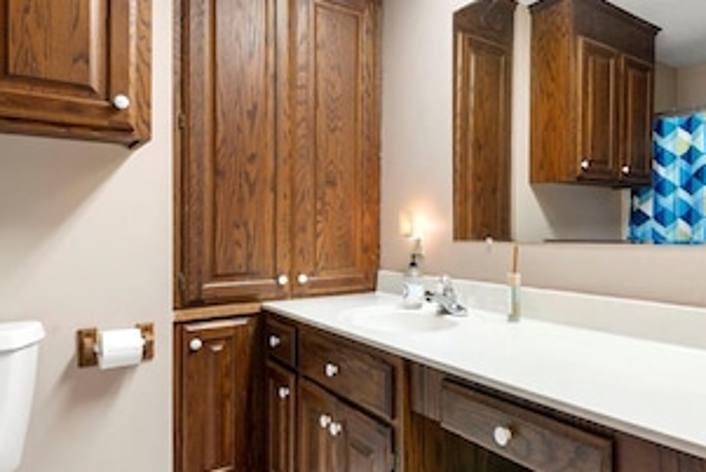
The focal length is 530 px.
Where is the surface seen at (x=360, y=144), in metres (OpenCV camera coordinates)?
(0.08, -0.42, 2.47)

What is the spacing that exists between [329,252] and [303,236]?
0.14 m

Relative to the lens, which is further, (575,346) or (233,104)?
(233,104)

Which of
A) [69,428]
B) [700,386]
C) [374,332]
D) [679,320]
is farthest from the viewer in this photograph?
[69,428]

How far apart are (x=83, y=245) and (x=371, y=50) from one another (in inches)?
54.5

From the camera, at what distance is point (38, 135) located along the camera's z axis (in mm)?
1906

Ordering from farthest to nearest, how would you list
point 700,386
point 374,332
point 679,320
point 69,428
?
point 69,428, point 374,332, point 679,320, point 700,386

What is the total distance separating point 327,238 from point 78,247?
869 mm

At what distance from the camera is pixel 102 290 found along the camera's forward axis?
204 cm

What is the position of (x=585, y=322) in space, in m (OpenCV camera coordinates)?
(0.69, 0.26, 1.43)

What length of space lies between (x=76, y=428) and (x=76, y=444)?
54 millimetres

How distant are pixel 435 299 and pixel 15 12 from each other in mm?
1442

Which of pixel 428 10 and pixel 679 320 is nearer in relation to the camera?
pixel 679 320

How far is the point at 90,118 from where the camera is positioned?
5.78 feet

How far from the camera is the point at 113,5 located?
1.78 metres

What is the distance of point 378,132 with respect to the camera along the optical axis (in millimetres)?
2503

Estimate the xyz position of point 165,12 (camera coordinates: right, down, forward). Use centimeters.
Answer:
(-62, -80, 214)

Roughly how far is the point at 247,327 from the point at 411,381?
107 cm

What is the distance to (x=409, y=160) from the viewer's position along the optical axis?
2300 millimetres

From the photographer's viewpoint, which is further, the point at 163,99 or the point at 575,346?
the point at 163,99

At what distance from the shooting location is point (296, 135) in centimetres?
234

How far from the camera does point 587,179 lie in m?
1.51

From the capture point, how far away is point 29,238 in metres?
1.95
